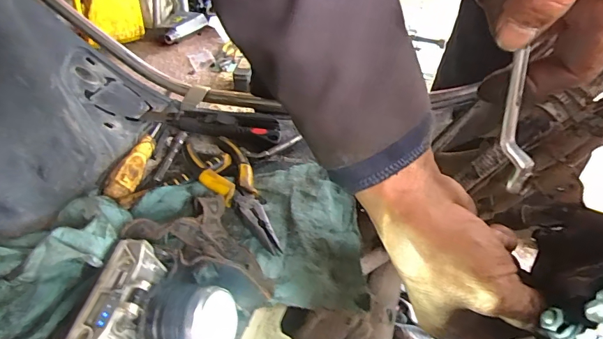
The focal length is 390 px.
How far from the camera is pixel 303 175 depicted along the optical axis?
0.373 meters

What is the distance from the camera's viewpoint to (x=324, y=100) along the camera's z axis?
22.0cm

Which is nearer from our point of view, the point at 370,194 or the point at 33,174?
the point at 370,194

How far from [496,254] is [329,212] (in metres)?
0.151

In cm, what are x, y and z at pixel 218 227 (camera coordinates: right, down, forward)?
(-6.9, 4.9, 32.2)

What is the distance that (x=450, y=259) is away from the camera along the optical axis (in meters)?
0.216

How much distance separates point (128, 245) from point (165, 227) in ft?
0.102

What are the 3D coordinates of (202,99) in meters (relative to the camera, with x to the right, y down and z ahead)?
(-0.131, -0.092, 0.507)

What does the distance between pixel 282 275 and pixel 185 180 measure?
0.141 m

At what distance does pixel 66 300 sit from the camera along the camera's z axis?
0.270 meters

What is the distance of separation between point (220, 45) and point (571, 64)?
136.6 centimetres

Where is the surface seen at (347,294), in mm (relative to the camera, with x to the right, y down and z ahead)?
(36, 99, 311)

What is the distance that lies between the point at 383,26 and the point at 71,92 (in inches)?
15.65

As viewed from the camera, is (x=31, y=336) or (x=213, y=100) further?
(x=213, y=100)

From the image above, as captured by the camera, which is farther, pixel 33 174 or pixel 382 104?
pixel 33 174

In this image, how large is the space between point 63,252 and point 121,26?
4.839ft

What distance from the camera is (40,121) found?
1.142ft

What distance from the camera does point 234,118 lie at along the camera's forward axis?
0.439 meters

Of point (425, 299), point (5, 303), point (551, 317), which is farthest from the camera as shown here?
point (5, 303)

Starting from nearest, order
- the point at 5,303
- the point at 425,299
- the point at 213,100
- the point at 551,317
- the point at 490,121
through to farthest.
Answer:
the point at 551,317 < the point at 425,299 < the point at 5,303 < the point at 490,121 < the point at 213,100

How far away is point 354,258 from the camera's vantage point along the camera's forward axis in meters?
0.332

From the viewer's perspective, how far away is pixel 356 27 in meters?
0.210

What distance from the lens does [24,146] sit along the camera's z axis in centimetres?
32.9
